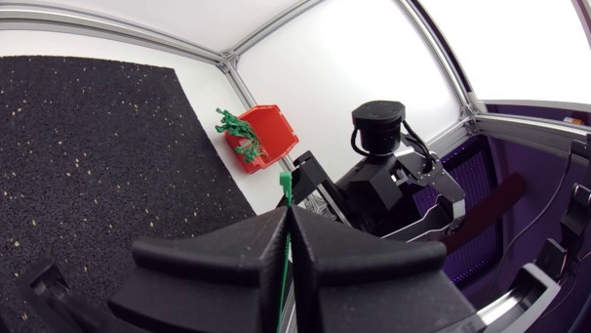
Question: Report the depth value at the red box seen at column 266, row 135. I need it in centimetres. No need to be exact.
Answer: 72 cm

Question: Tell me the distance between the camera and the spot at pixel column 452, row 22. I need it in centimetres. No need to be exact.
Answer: 47 cm

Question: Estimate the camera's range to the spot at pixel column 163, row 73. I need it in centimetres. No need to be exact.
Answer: 41 cm

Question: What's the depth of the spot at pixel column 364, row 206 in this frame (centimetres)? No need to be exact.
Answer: 25 cm

